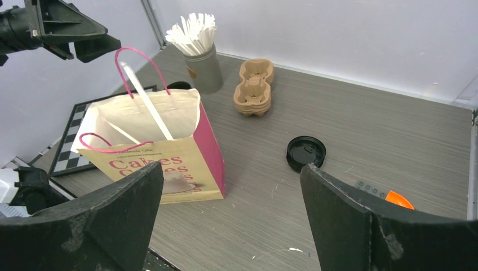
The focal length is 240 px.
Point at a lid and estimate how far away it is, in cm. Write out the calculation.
Position in the image: (306, 148)
Endpoints: (286, 157), (325, 147)
Size in pixels = sqrt((325 - 286)^2 + (157 - 147)^2) = 40 px
True size: about 9.9 cm
Distance = focal length * true size / size in pixels = 240 * 9.9 / 40 = 59.4 cm
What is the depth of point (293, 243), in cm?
51.8
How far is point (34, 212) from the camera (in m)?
0.552
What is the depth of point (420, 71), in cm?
68.7
